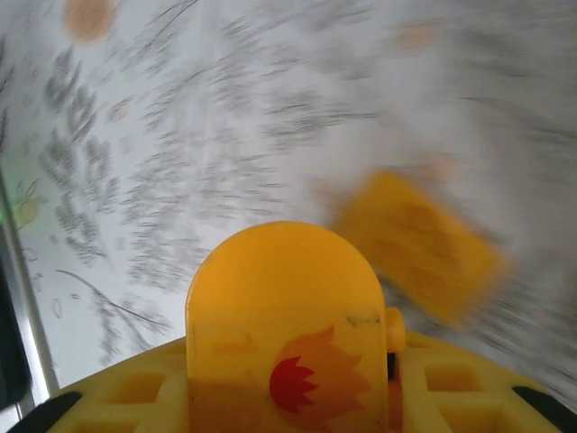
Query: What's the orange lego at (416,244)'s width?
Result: Around 3.2 centimeters across.
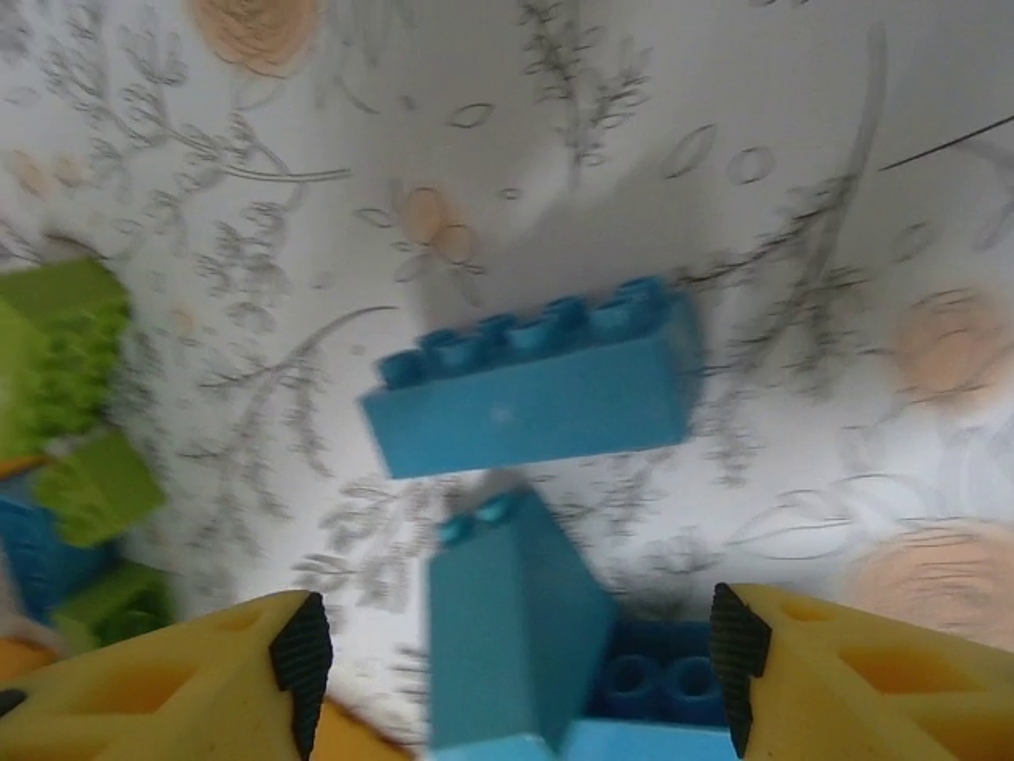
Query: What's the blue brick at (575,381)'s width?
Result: Around 2.6 centimeters across.
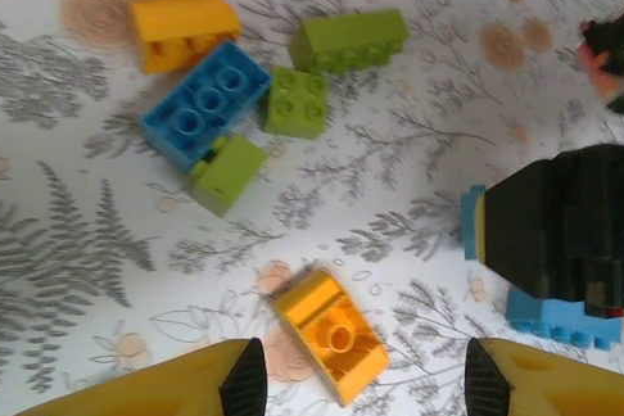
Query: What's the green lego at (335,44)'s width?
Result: Around 3.0 centimeters across.
